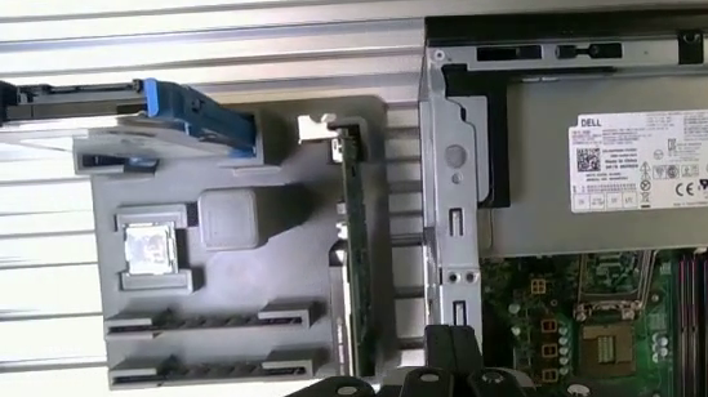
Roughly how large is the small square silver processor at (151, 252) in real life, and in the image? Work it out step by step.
True span: about 3.7 cm
Edges: (151, 223), (151, 275)
Apparent span = 275 - 223 = 52 px
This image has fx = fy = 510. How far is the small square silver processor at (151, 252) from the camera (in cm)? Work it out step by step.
Depth = focal length * true span / apparent span = 510 * 3.7 / 52 = 36.3 cm
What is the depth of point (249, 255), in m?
0.370
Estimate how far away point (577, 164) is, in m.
0.223
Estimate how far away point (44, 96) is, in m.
0.219
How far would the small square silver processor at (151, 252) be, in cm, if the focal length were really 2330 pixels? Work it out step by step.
Depth = focal length * true span / apparent span = 2330 * 3.7 / 52 = 165.8 cm
